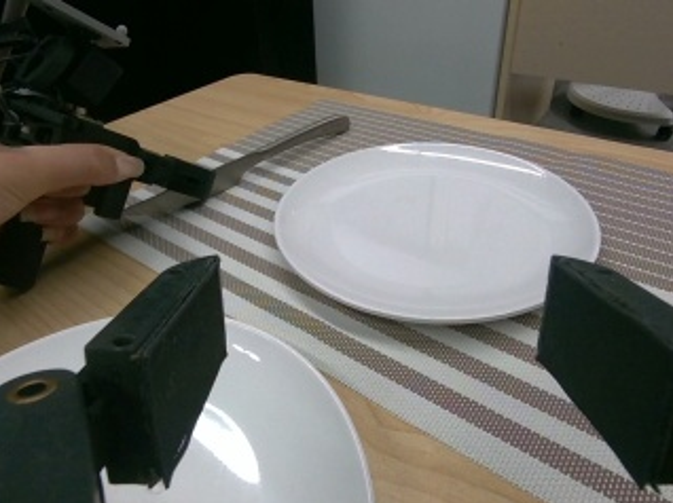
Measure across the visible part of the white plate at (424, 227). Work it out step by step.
Real size ~ 19.4 cm
Opposite edges: (276, 233), (599, 233)
Apparent size = 599 - 276 = 323 px
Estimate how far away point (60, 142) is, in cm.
24.6
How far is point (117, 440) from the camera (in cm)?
6.8
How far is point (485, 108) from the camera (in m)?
1.503
